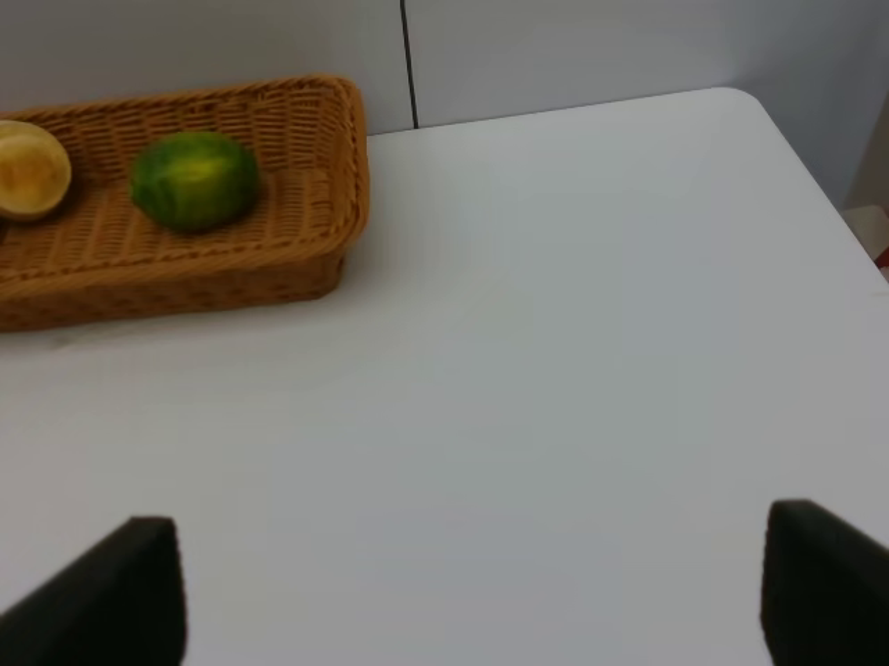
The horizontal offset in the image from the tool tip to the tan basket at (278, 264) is 8.8 centimetres left.
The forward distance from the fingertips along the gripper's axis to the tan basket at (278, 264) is 36.5 centimetres.
